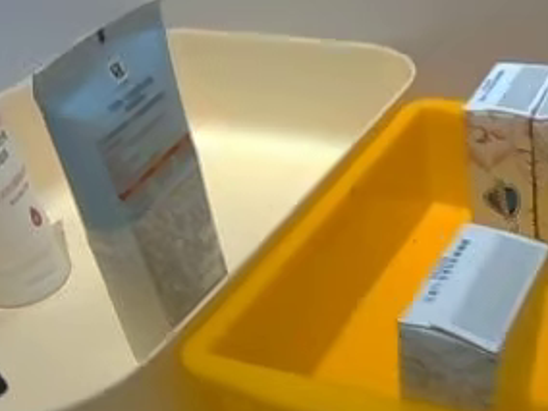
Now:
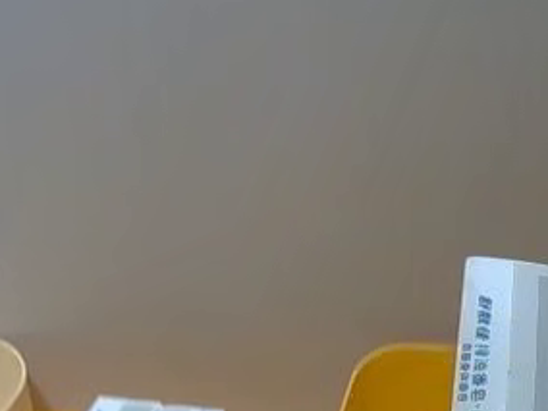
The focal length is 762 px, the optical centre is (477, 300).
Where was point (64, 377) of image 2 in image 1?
[440, 90]
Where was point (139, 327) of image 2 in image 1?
[521, 26]
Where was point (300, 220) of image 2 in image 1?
out of view
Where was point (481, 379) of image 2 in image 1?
out of view
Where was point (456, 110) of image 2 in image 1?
out of view
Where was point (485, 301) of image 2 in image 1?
out of view
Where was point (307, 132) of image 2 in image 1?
out of view
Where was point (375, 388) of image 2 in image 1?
out of view
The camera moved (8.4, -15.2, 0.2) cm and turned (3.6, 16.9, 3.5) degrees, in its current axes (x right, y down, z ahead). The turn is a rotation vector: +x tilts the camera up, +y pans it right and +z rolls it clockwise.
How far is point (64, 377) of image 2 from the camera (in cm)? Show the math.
Same point in image 1: (440, 90)
Lens distortion: small
Corrected for the turn = (440, 90) rotated by (-3.6, -16.9, -3.5) degrees = (195, 139)
Disparity in y = 139 − 377 = -238 px
Pixels from centre = 139 − 300 = -161 px
Depth = (focal length × move down − pixels from centre × move ahead) / disparity = (762 × (-15.2) − (-161) × 0.2) / (-238) = (-11582.4 − (-32.2)) / (-238) = -11550.2 / (-238) = 48.5 cm
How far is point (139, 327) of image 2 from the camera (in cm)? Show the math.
Same point in image 1: (521, 26)
Lens distortion: small
Corrected for the turn = (521, 26) rotated by (-3.6, -16.9, -3.5) degrees = (278, 77)
Disparity in y = 77 − 327 = -250 px
Pixels from centre = 77 − 300 = -223 px
Depth = (focal length × move down − pixels from centre × move ahead) / disparity = (762 × (-15.2) − (-223) × 0.2) / (-250) = (-11582.4 − (-44.6)) / (-250) = -11537.8 / (-250) = 46.2 cm
